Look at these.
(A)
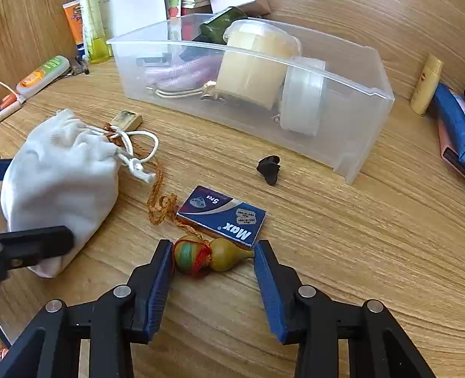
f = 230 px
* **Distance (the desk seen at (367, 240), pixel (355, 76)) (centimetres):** 20.7
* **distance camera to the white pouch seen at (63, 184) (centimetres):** 10.0
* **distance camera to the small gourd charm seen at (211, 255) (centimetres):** 11.2
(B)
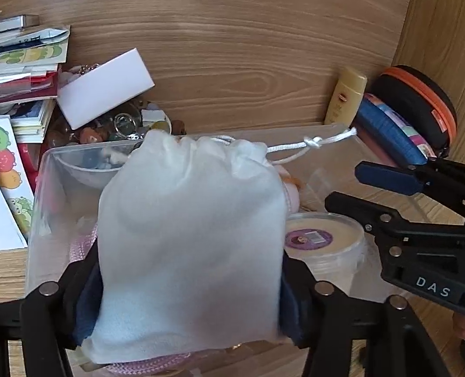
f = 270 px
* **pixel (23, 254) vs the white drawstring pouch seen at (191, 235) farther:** pixel (23, 254)
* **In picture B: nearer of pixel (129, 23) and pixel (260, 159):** pixel (260, 159)
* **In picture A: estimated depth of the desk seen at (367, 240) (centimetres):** 13.6
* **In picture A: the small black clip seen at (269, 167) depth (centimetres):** 15.9
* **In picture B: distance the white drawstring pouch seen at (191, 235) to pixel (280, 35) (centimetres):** 27.8
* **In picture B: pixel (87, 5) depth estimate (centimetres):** 16.7
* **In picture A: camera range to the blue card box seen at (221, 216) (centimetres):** 13.3
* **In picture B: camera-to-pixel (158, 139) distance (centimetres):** 10.0
